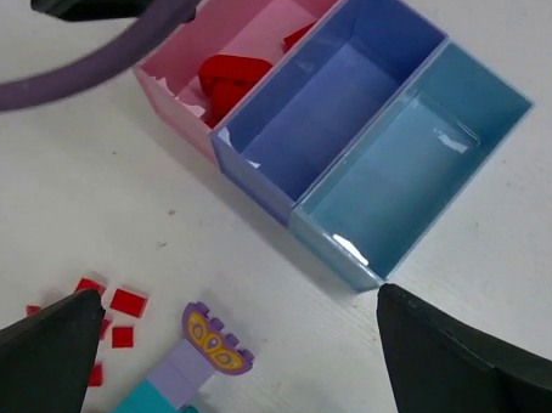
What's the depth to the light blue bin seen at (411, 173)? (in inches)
15.3 inches or so.
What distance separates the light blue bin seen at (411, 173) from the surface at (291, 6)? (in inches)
About 7.0 inches apart.
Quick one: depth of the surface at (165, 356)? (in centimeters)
Maybe 35.2 centimeters.
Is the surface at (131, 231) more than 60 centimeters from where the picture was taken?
No.
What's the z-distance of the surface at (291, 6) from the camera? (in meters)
That's 0.423 meters.
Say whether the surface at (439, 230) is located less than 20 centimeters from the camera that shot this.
No.
